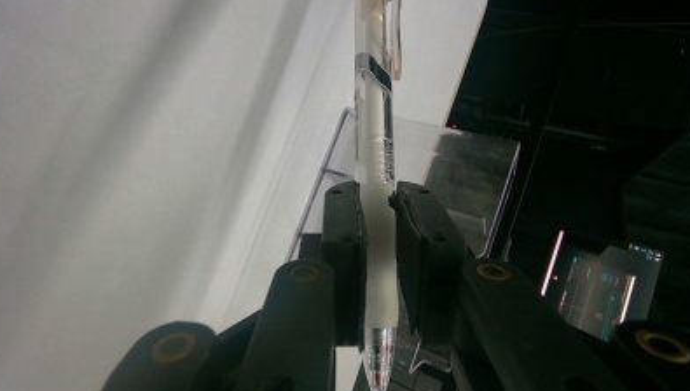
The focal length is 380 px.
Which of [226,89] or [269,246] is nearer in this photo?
[226,89]

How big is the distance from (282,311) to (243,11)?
0.411 ft

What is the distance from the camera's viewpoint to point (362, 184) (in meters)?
0.094

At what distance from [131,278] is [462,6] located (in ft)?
1.291

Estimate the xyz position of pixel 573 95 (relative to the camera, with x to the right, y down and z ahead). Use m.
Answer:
(0.828, -0.364, 1.365)

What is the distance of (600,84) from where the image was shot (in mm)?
1320

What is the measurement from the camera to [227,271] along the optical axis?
7.09 inches

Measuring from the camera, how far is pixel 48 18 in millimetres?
92

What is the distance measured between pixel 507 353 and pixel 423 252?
26mm

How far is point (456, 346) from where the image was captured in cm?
7.4

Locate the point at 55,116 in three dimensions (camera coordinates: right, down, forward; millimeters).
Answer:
(-77, -21, 99)

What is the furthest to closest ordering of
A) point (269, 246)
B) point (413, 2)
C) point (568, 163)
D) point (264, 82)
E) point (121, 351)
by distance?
point (568, 163) → point (413, 2) → point (269, 246) → point (264, 82) → point (121, 351)

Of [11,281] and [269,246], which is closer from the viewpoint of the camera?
[11,281]

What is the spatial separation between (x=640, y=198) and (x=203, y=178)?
2214mm

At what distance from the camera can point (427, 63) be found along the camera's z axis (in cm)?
34.5

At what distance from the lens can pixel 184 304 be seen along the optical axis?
0.161 meters

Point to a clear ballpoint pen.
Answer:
(376, 147)

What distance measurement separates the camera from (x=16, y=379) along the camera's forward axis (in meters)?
0.111
